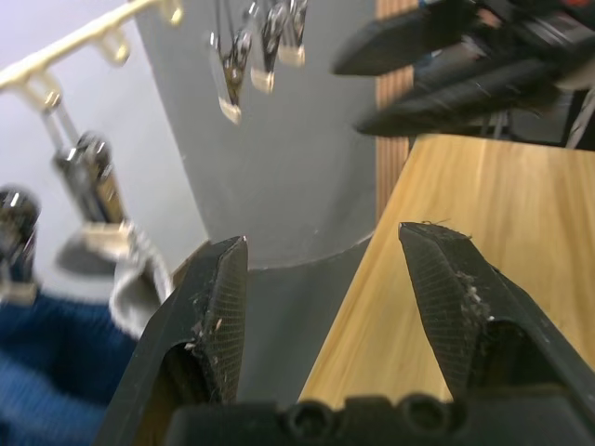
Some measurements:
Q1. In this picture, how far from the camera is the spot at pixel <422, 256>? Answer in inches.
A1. 3.6

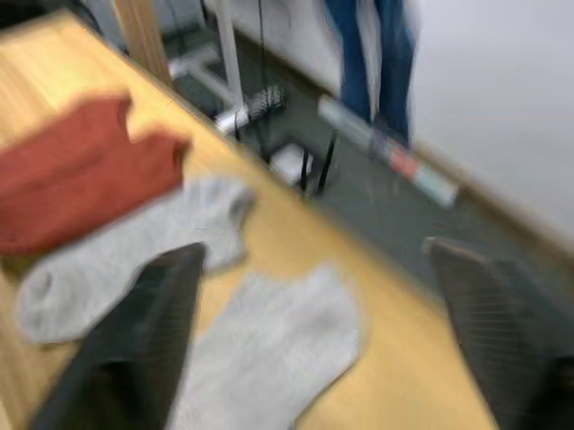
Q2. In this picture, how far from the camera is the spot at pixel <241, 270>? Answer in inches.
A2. 10.5

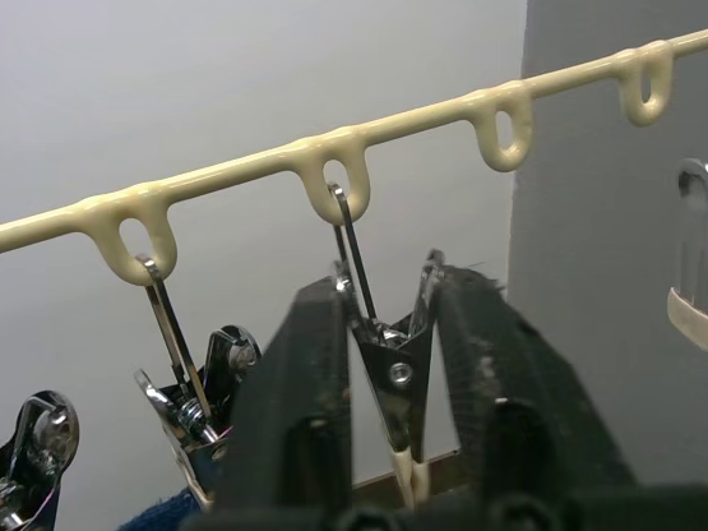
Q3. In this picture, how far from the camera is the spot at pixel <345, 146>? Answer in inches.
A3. 5.2

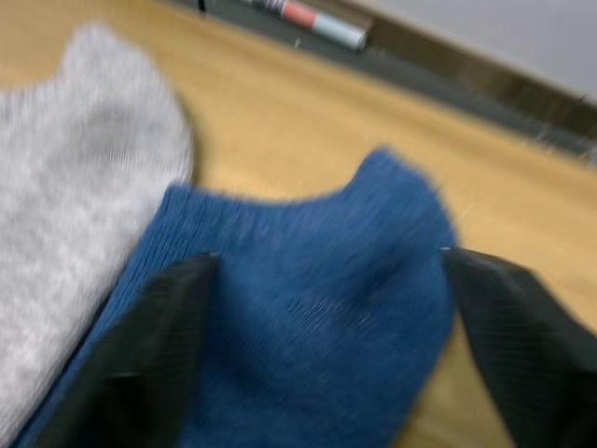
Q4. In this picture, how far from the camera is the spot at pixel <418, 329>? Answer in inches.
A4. 3.8

